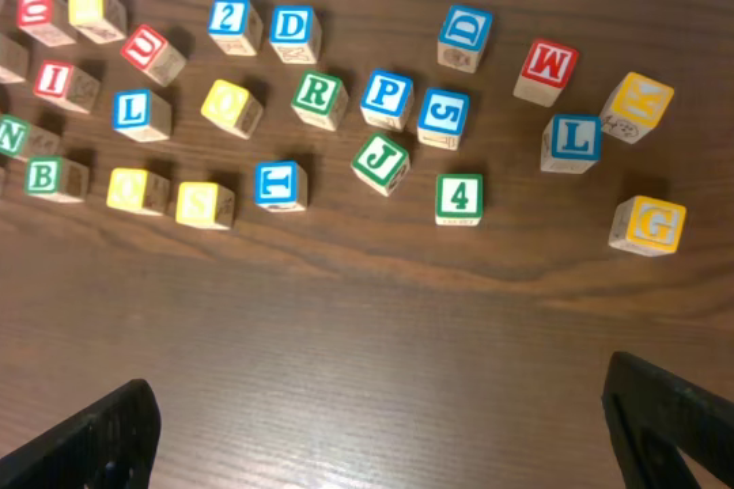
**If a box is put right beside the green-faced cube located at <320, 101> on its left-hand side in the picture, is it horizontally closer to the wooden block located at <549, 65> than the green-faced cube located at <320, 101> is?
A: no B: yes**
A

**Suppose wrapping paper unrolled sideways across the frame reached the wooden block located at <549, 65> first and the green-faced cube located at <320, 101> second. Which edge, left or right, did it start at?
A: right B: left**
A

